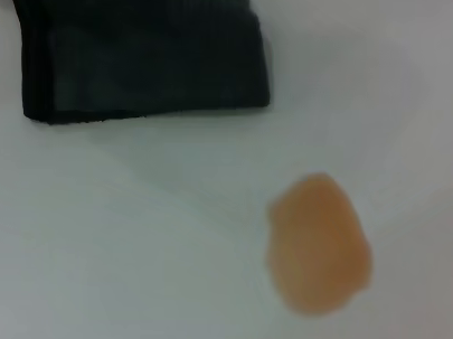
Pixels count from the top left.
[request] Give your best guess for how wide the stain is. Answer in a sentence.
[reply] I'd put it at 4 cm.
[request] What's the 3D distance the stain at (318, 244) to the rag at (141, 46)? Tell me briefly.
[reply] roughly 11 cm
